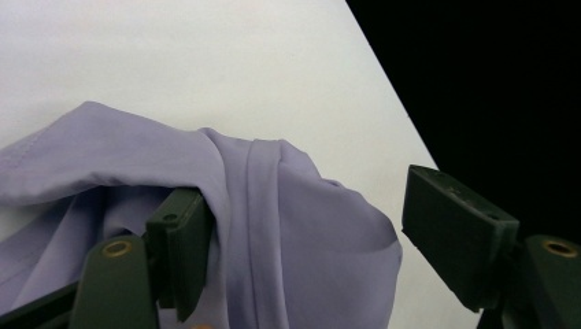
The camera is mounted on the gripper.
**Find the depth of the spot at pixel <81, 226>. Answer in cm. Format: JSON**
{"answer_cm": 14}

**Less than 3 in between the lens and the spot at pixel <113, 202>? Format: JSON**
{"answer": false}

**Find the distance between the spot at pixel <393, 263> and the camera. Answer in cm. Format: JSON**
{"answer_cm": 11}

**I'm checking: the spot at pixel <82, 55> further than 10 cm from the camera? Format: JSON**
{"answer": true}

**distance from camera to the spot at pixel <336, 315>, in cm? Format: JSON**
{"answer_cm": 11}

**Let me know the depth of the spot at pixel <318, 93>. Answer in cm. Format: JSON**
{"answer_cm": 32}

